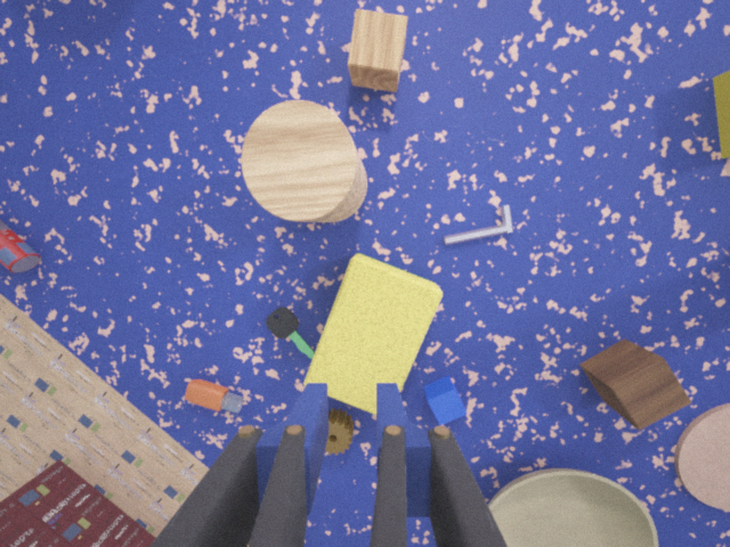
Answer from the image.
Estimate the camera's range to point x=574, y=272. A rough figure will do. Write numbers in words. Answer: two hundred forty-four millimetres
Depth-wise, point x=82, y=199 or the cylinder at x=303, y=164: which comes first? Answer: the cylinder at x=303, y=164
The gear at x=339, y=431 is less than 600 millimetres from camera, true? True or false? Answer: true
